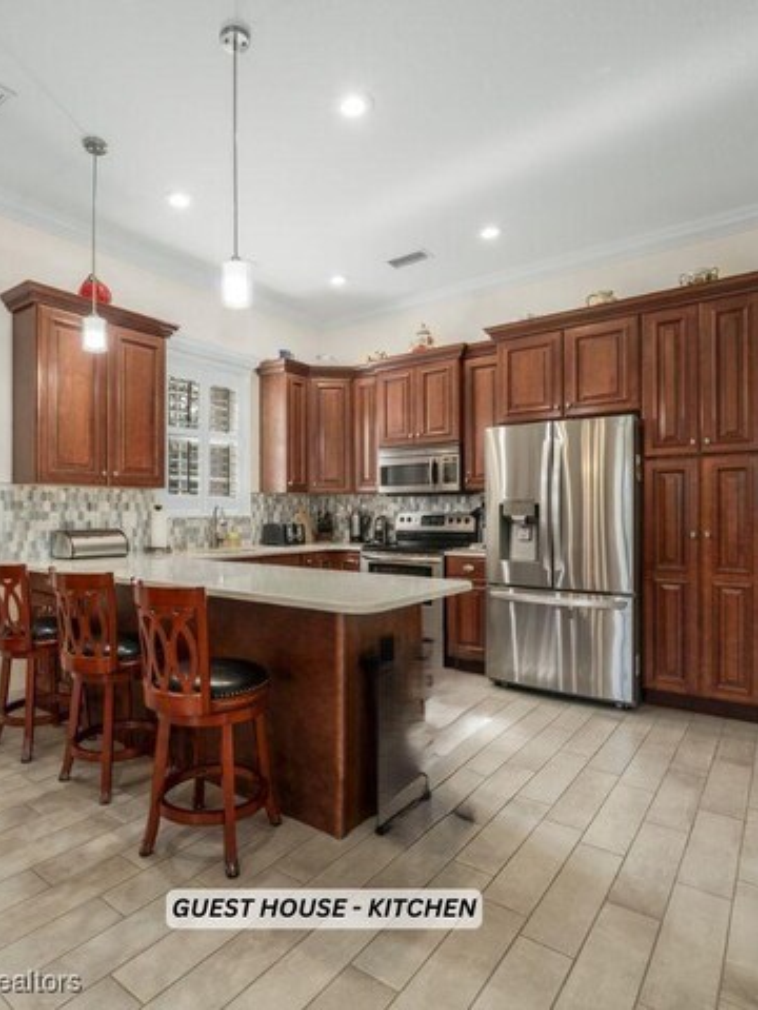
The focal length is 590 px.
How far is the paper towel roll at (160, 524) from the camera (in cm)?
463.3
